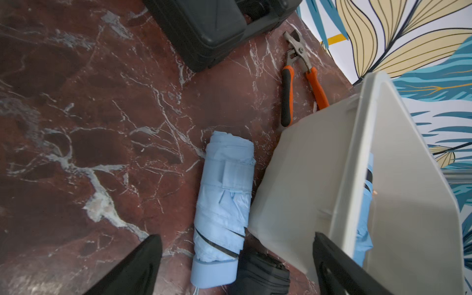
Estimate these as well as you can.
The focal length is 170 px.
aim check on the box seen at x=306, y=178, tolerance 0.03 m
no
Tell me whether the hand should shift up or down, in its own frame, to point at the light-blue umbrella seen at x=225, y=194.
down
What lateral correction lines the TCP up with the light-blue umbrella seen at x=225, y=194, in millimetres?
left: 11 mm
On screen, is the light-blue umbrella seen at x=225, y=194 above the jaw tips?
yes
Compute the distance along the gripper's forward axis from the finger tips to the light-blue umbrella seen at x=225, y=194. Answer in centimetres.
7.8 cm
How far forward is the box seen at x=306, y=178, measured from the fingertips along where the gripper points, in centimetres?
7.3 cm
